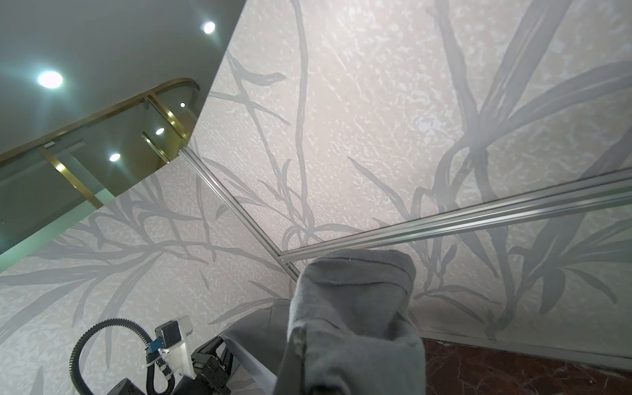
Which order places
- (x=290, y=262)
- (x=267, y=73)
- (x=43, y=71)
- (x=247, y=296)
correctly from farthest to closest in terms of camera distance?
(x=43, y=71), (x=290, y=262), (x=247, y=296), (x=267, y=73)

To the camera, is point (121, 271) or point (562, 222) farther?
point (121, 271)

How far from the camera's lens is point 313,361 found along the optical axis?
7.4 centimetres

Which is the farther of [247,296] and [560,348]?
[247,296]

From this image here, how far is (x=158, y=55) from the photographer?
7.105 feet

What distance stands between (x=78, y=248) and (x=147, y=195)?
0.224 meters

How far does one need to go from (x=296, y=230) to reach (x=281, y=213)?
0.256ft

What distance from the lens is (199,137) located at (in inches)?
31.47

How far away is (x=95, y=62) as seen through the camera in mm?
1744

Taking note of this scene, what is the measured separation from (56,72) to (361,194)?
2296 millimetres

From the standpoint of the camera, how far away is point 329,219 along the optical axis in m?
0.724

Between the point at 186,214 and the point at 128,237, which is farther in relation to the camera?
the point at 186,214

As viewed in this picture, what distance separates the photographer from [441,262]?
0.604 m

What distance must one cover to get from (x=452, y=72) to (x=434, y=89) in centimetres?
3.1

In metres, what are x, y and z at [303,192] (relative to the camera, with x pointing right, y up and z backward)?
(-0.038, 0.012, -0.710)

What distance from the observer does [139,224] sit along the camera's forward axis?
2.444 ft

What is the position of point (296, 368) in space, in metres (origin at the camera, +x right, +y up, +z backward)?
(-0.006, -0.047, -0.070)

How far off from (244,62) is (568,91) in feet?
1.788

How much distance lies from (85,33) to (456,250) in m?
2.393

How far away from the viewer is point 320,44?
0.433m

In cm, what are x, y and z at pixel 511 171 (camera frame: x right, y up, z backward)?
(31.9, 4.0, -41.3)

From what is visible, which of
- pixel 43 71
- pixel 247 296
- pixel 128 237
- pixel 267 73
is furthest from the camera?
pixel 43 71

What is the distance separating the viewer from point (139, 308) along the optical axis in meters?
0.692
